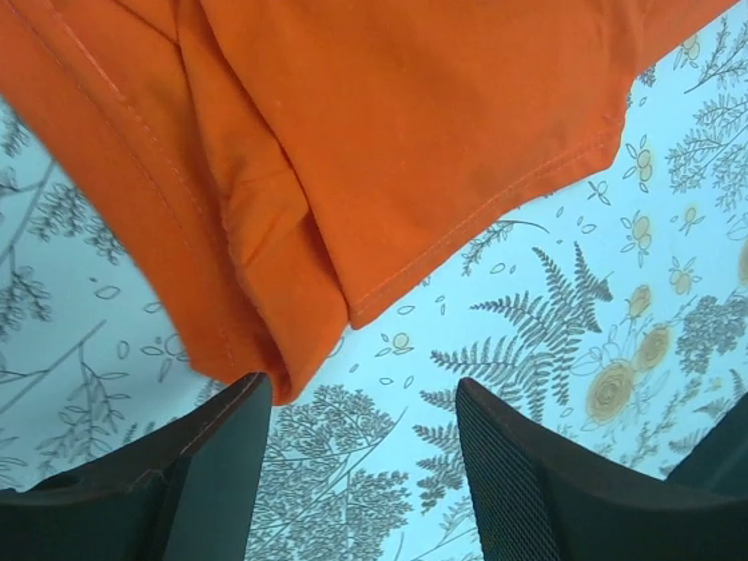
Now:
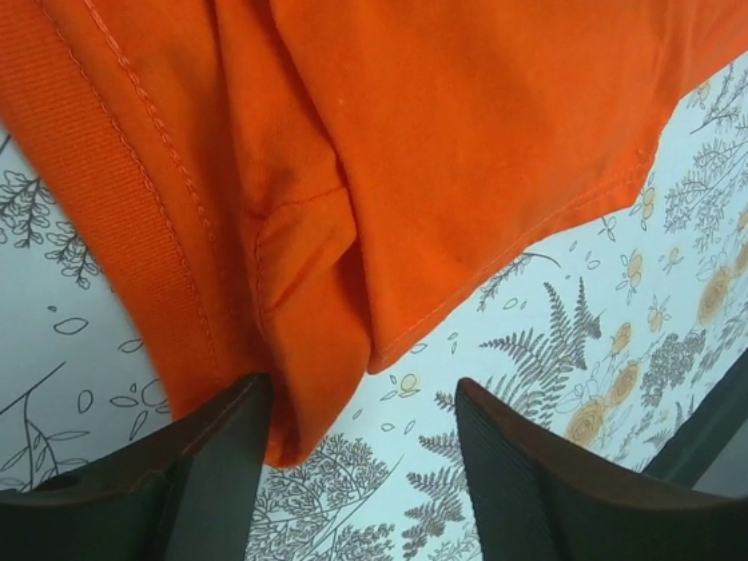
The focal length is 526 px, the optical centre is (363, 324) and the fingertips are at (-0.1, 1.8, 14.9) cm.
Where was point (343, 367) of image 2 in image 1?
[322, 319]
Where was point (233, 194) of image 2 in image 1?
[212, 185]
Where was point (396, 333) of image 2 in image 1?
[365, 289]
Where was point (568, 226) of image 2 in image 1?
[543, 192]
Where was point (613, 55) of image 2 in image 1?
[546, 34]
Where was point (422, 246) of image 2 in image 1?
[377, 214]
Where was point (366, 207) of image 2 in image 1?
[312, 182]
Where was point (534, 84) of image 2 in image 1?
[464, 69]
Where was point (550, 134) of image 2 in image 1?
[489, 109]
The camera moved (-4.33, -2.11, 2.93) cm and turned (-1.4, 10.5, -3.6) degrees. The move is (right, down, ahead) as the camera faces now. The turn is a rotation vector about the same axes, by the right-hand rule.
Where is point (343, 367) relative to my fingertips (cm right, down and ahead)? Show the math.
Same point in image 1: (322, 319)
Lens distortion: small
Corrected for the turn = (322, 319) rotated by (1.4, -10.5, 3.6) degrees = (223, 300)
Parallax in x = 223 - 343 = -120 px
Pixels from centre = 223 - 363 = -140 px
Depth = (focal length · move right - pixels from centre · move ahead) / parallax = (526 · (-4.33) - (-140) · 2.93) / (-120) = (-2277.58 - (-410.2)) / (-120) = -1867.38 / (-120) = 15.6 cm
Right of the camera = (x - centre x) · depth / focal length = (343 - 363) · 15.6 / 526 = -0.6 cm
Down from the camera = (y - centre y) · depth / focal length = (367 - 324) · 15.6 / 526 = 1.3 cm
Offset = (right, down, depth) - fingertips = (-0.6, 1.3, 15.6) - (-0.1, 1.8, 14.9) = (-0.5, -0.5, 0.7) cm
Would the fingertips close on that exact spot? maybe
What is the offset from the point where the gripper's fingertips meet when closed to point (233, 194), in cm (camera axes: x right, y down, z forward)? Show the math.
Same point in image 1: (212, 185)
Lens distortion: small
Corrected for the turn = (212, 185) rotated by (1.4, -10.5, 3.6) degrees = (110, 147)
Parallax in x = 110 - 233 = -123 px
Pixels from centre = 110 - 363 = -253 px
Depth = (focal length · move right - pixels from centre · move ahead) / parallax = (526 · (-4.33) - (-253) · 2.93) / (-123) = (-2277.58 - (-741.29)) / (-123) = -1536.29 / (-123) = 12.5 cm
Right of the camera = (x - centre x) · depth / focal length = (233 - 363) · 12.5 / 526 = -3.1 cm
Down from the camera = (y - centre y) · depth / focal length = (194 - 324) · 12.5 / 526 = -3.1 cm
Offset = (right, down, depth) - fingertips = (-3.1, -3.1, 12.5) - (-0.1, 1.8, 14.9) = (-3.0, -4.9, -2.4) cm
Would the fingertips close on that exact spot? no
